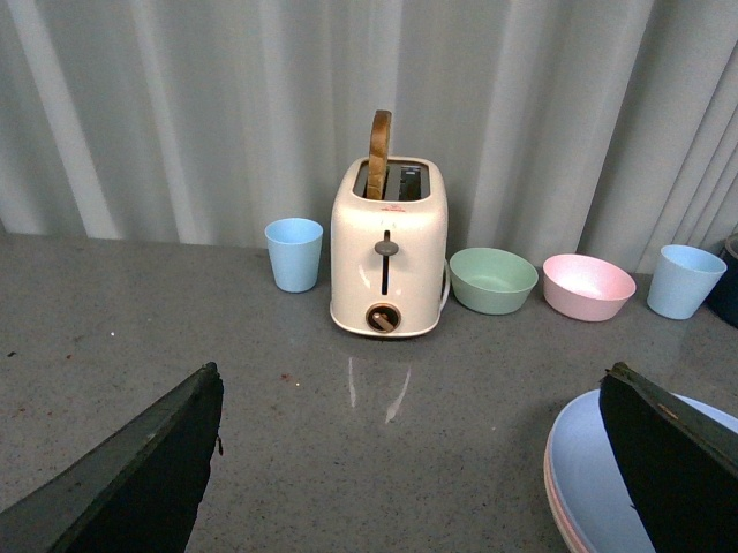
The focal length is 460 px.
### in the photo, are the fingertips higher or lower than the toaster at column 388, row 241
The fingertips are lower in the photo.

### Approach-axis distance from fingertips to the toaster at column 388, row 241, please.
351 mm in the pointing direction.

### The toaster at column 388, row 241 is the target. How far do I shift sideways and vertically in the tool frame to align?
Shift 11 mm right and 128 mm down.

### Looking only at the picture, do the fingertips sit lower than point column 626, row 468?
No.

